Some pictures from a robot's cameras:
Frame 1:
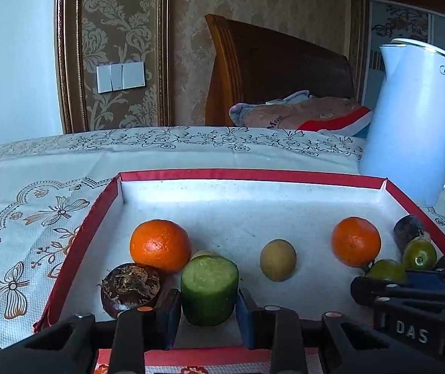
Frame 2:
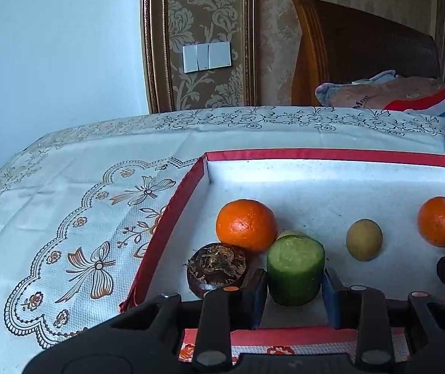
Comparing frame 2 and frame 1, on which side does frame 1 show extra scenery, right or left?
Right.
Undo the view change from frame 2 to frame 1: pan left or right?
Left.
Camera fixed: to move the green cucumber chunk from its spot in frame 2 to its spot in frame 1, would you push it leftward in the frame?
Yes.
